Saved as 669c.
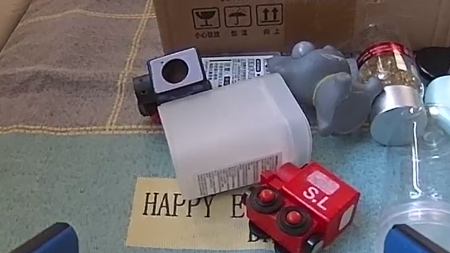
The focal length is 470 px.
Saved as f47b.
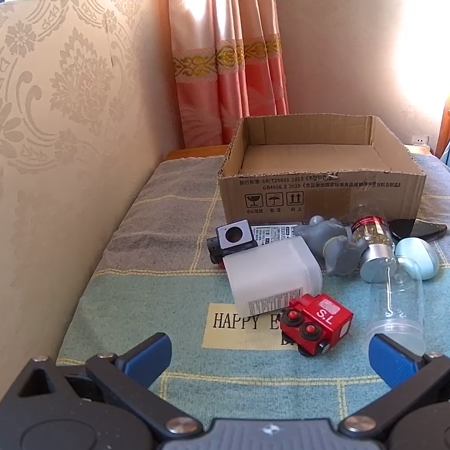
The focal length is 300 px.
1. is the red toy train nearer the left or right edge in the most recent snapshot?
right
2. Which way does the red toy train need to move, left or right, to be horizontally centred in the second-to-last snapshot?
left
